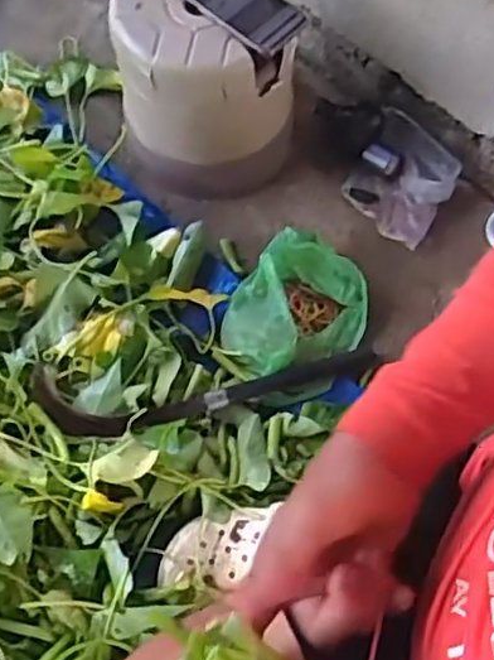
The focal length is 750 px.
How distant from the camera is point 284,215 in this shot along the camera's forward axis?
43.13 inches

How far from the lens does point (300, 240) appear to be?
3.284 ft

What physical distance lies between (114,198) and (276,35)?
33.3 centimetres

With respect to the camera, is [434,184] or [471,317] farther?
[434,184]

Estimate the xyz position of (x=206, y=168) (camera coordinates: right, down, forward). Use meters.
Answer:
(-0.060, -0.237, 1.101)

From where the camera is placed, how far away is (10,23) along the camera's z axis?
127.7 centimetres

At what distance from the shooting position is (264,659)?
419mm

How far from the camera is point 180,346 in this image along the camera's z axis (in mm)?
997

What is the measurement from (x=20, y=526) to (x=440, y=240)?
682 mm

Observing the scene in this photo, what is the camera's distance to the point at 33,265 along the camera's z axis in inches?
38.99

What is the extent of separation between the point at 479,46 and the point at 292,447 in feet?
1.88

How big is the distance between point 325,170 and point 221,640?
81.8 cm

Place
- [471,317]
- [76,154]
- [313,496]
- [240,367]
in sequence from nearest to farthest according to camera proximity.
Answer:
[313,496], [471,317], [240,367], [76,154]

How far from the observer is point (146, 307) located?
97.5cm

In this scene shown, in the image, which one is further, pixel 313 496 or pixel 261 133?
pixel 261 133

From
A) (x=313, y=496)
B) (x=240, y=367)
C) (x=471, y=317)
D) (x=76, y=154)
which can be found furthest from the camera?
(x=76, y=154)

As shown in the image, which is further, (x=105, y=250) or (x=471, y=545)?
(x=105, y=250)

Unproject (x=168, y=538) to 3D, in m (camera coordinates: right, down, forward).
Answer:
(-0.093, 0.245, 0.881)

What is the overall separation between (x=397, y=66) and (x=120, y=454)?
0.69 m

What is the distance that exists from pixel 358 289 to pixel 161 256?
271 millimetres

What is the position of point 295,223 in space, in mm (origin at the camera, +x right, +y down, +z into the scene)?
(71, -154, 1086)

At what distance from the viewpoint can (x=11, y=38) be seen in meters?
1.29

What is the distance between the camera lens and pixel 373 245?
1075 millimetres
